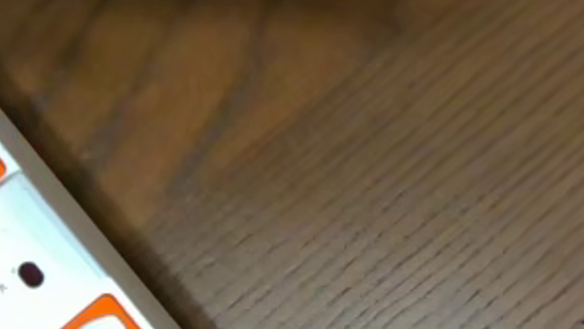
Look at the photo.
How far does pixel (218, 96) lie from the point of view of this shot? Report lengths in inches.
6.7 inches
How much distance separates the camera from pixel (383, 72)? Report lengths in inches.
6.8 inches
Please tell me the depth of pixel (446, 111) as seen from the camera. Report lengths in inches.
6.9 inches
